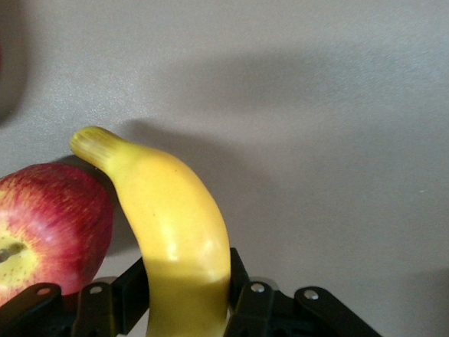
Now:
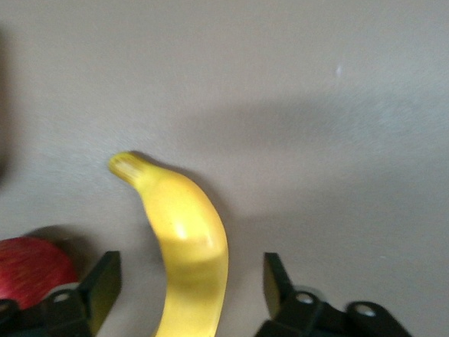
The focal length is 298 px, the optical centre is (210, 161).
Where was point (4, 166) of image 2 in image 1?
[23, 86]
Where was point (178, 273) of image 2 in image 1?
moved
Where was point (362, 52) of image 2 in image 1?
out of view
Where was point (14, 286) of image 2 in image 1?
[62, 209]
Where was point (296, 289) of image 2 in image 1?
on the gripper
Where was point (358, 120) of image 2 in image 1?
[418, 46]
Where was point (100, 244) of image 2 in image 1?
hidden
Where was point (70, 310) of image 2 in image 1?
on the gripper
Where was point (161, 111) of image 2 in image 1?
[205, 27]
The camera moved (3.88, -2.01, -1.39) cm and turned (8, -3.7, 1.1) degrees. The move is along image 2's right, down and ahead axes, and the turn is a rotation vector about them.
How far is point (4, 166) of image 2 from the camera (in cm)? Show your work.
Same point in image 1: (23, 86)
Lens distortion: small
With the camera's turn undone = (23, 86) rotated by (-8, 3.7, -1.1) degrees = (52, 134)
Parallax in x = 52 - 4 = 48 px
Pixels from centre = 52 - 210 = -158 px
Depth = (focal length * move right - pixels from centre * move ahead) / parallax = (298 * 3.88 - (-158) * (-1.39)) / 48 = (1156.24 - 219.62) / 48 = 936.62 / 48 = 19.5 cm
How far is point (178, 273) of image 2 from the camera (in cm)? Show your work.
Same point in image 1: it moved, so can't triangulate
Depth by eye ≈ 15.9 cm
